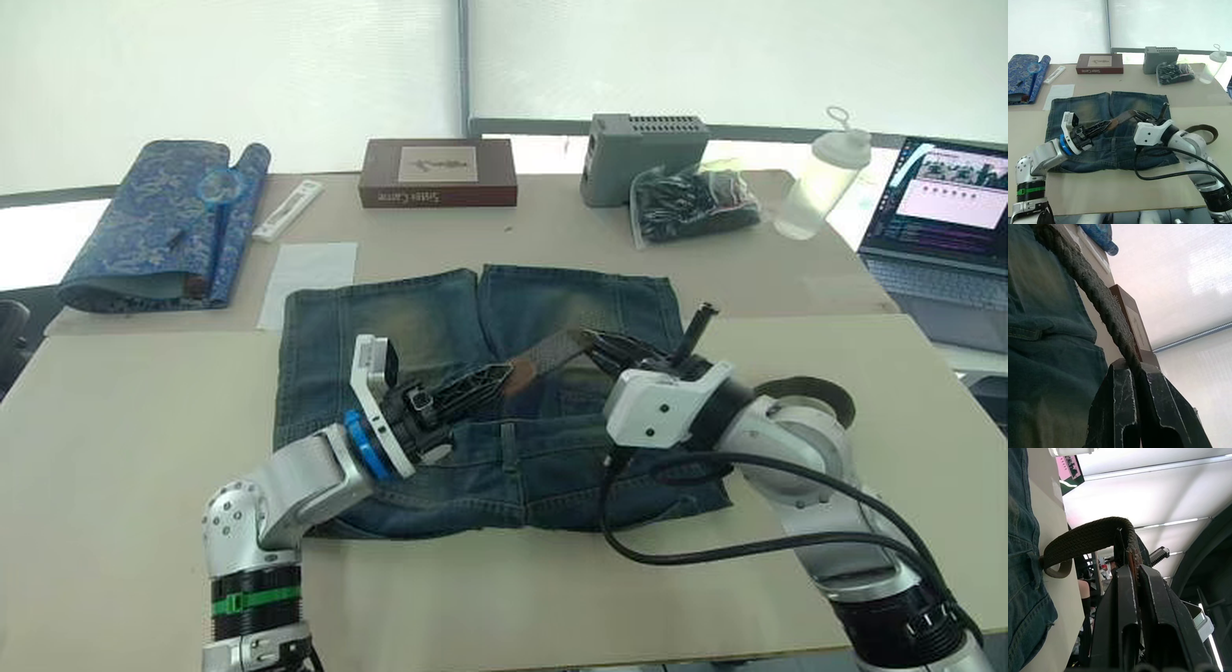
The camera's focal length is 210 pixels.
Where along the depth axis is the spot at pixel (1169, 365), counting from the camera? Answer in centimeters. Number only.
83.6
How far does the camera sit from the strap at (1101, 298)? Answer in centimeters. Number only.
7.1
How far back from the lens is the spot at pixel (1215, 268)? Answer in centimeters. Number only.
82.7
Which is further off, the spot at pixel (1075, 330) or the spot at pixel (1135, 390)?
spot at pixel (1075, 330)
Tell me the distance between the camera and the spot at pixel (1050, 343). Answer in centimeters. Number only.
26.4
